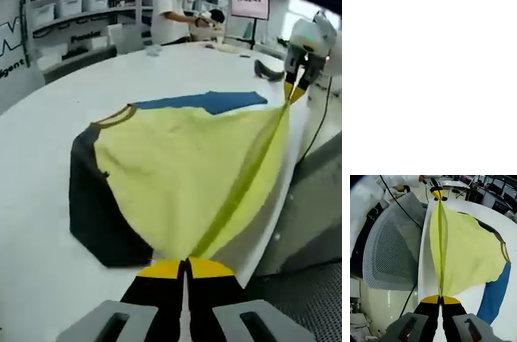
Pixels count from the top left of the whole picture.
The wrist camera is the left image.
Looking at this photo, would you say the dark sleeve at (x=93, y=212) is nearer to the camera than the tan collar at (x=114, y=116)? Yes
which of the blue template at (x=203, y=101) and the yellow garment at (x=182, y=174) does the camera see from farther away The blue template
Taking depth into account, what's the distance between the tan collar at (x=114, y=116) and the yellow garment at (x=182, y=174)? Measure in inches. Approx. 10.6 in
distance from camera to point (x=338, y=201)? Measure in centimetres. Approx. 17.4 cm
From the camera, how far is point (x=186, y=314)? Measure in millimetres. Approx. 164 mm
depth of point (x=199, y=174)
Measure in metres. Approx. 0.300 m
